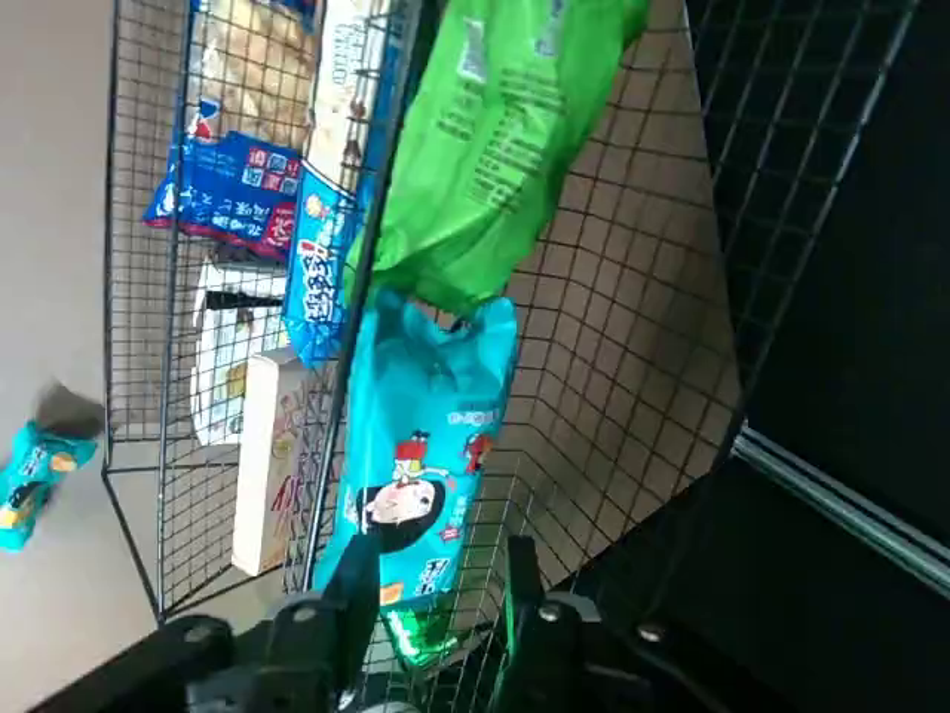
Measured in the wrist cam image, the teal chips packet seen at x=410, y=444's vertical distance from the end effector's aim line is 25 millimetres up.
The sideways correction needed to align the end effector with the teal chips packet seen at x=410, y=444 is 12 millimetres left.
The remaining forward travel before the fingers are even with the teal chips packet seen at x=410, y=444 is 26 millimetres.
